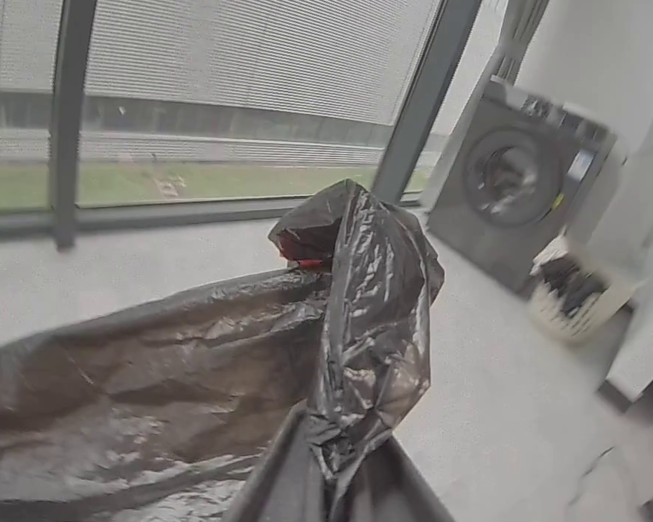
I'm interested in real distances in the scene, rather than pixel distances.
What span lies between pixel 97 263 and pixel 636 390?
1802mm

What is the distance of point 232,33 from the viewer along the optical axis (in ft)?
3.484

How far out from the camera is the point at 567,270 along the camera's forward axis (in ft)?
4.452

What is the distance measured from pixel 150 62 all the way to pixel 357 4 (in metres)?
0.797

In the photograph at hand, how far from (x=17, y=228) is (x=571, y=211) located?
1986 mm

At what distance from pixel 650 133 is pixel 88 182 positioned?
2.420 meters

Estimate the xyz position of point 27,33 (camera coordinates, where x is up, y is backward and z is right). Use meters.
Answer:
(0.538, -0.702, -0.757)

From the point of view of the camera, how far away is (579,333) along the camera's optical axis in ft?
4.648

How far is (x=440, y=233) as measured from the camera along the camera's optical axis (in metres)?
1.916

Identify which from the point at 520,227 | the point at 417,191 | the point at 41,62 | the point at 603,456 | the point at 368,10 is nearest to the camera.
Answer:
the point at 41,62

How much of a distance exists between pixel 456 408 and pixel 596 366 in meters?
0.821

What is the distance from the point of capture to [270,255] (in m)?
1.320

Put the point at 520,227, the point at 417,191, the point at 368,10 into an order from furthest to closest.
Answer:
the point at 417,191 → the point at 520,227 → the point at 368,10

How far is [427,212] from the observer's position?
6.739 feet

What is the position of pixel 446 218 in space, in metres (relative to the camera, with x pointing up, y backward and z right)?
(0.204, -1.876, 0.602)

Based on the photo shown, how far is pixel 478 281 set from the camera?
1.682 metres

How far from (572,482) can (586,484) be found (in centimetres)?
5.7

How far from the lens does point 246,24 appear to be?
3.491ft

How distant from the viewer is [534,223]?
1534mm

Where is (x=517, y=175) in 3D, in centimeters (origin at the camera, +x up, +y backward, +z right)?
(35.8, -155.5, 84.5)

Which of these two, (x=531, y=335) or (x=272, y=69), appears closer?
(x=272, y=69)

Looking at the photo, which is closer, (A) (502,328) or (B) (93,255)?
(B) (93,255)
